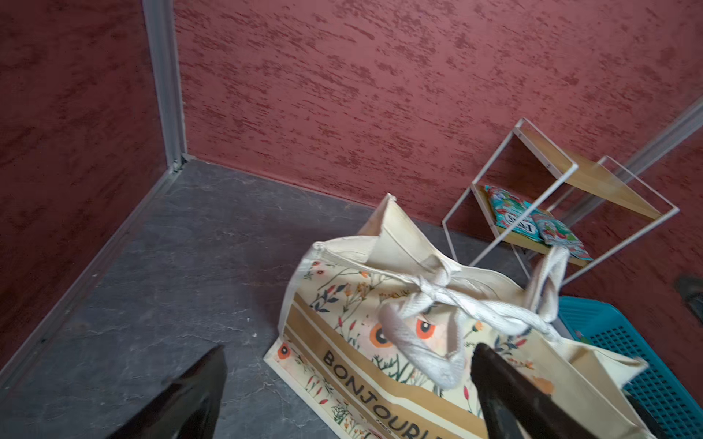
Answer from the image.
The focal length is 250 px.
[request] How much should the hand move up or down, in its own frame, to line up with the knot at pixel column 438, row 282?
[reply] 0.073 metres down
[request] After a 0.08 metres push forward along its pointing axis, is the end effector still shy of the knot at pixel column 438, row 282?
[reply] Yep
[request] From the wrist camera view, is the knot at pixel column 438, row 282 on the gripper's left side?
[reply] Nope
